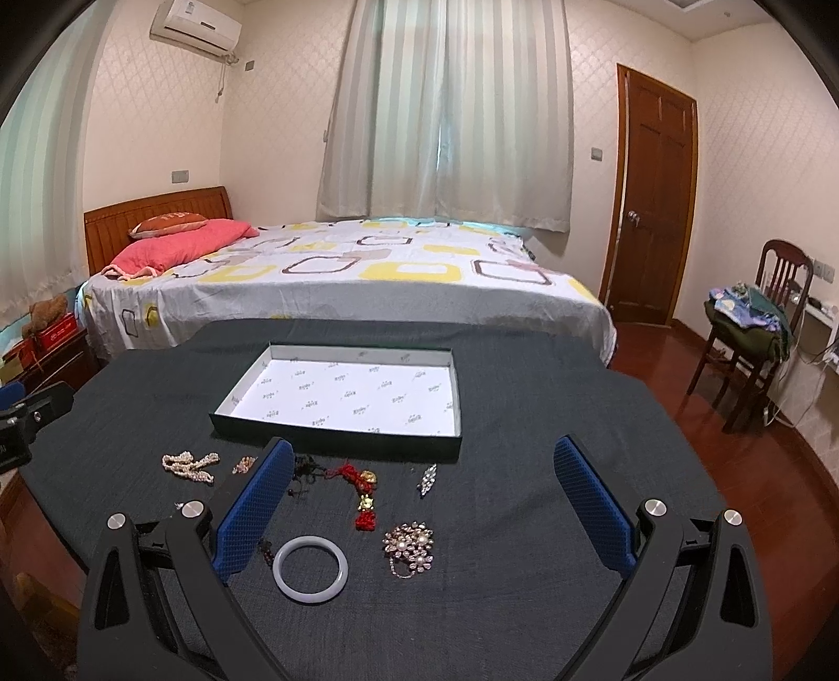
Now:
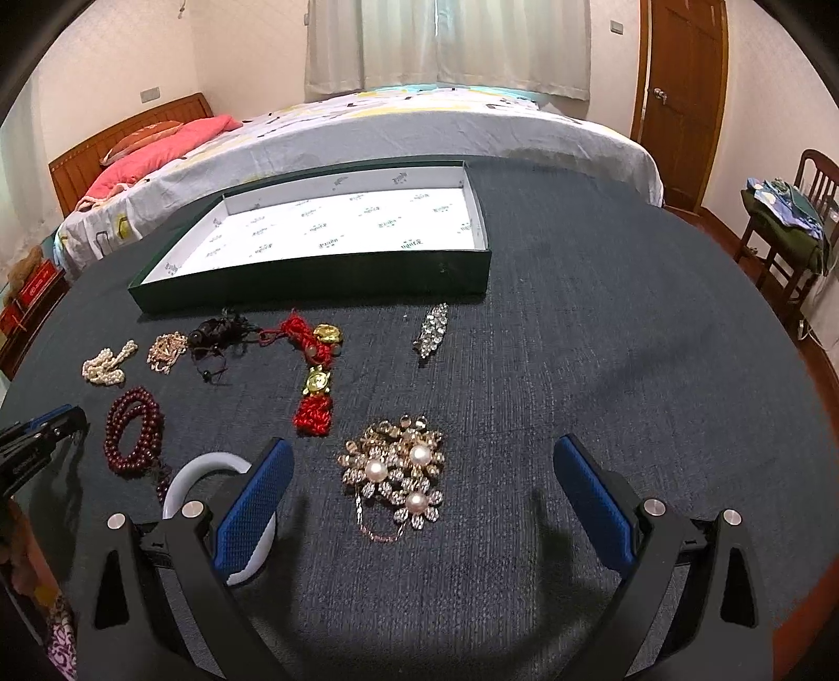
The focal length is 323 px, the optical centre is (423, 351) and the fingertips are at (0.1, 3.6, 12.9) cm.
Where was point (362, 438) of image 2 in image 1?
[393, 532]
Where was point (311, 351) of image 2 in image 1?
[361, 486]
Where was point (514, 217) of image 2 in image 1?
[482, 392]
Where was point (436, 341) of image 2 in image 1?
[429, 486]
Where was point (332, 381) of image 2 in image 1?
[374, 503]
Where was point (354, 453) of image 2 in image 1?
[390, 538]
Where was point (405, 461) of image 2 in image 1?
[415, 542]
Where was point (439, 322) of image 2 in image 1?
[431, 475]
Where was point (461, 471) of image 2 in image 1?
[441, 548]
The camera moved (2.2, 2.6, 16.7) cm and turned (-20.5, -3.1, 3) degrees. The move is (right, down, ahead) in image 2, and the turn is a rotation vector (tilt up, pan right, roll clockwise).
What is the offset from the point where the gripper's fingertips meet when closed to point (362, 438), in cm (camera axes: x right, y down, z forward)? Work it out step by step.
Same point in image 1: (393, 532)
Lens distortion: noticeable, but triangulation still works here
Without the rotation = (393, 532) rotated by (20.5, 3.1, -3) degrees = (419, 401)
Disparity in x = 419 - 362 = 57 px
Pixels from centre = 419 - 423 = -4 px
Depth = (focal length · move right - pixels from centre · move ahead) / disparity = (323 · 2.2 - (-4) · 16.7) / 57 = (710.6 - (-66.8)) / 57 = 777.4 / 57 = 13.6 cm
Right of the camera ≈ -2.7 cm
Down from the camera ≈ 3.8 cm
Offset = (right, down, depth) - fingertips = (-2.7, 3.8, 13.6) - (0.1, 3.6, 12.9) = (-2.8, 0.2, 0.7) cm
Would the fingertips close on that exact spot? maybe
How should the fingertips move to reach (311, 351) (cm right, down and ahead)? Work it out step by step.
Same point in image 1: (361, 486)
Lens distortion: small
Without the rotation = (361, 486) rotated by (20.5, 3.1, -3) degrees = (387, 365)
Disparity in x = 387 - 311 = 76 px
Pixels from centre = 387 - 423 = -36 px
Depth = (focal length · move right - pixels from centre · move ahead) / disparity = (323 · 2.2 - (-36) · 16.7) / 76 = (710.6 - (-601.2)) / 76 = 1311.8 / 76 = 17.3 cm
Right of the camera ≈ -6.2 cm
Down from the camera ≈ 0.0 cm
Offset = (right, down, depth) - fingertips = (-6.2, 0.0, 17.3) - (0.1, 3.6, 12.9) = (-6.3, -3.6, 4.4) cm
Would the fingertips close on that exact spot? no
